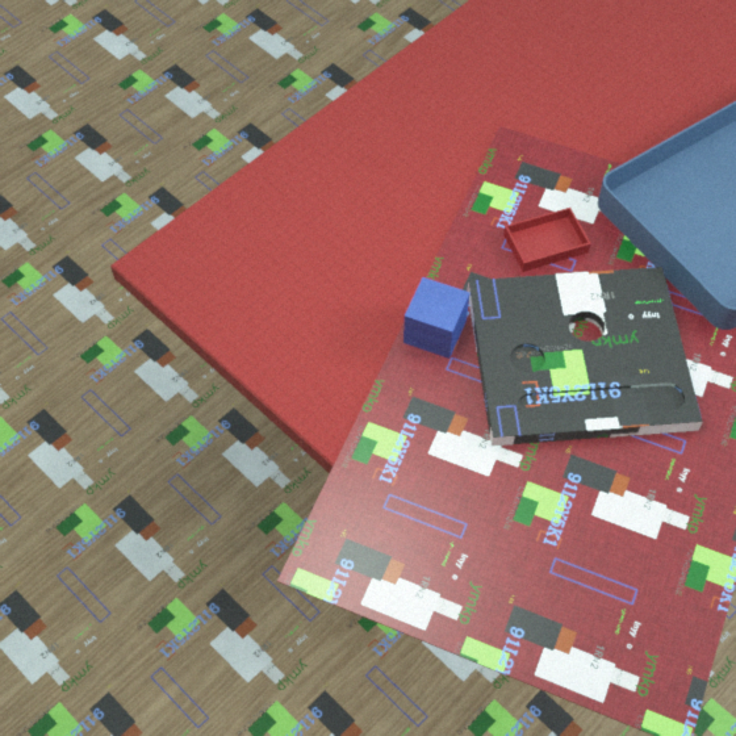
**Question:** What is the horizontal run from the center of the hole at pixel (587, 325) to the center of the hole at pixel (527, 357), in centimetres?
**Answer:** Roughly 7.1 centimetres.

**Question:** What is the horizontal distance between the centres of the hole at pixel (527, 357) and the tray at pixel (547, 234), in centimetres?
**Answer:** Roughly 15.4 centimetres.

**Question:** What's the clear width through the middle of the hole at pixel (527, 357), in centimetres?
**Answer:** Roughly 3.3 centimetres.

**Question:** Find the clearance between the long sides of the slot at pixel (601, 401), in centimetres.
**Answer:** Roughly 2.9 centimetres.

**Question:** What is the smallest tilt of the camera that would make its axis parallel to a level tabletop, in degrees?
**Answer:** Roughly 59 deg.

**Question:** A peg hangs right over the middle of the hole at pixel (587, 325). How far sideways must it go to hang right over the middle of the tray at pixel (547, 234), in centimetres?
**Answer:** Roughly 11.7 centimetres.

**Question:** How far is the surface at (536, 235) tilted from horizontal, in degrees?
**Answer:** Roughly 0 deg.

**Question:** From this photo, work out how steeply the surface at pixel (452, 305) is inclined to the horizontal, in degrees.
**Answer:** Roughly 0 deg.

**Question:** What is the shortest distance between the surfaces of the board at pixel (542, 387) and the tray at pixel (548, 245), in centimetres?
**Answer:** Roughly 1.7 centimetres.

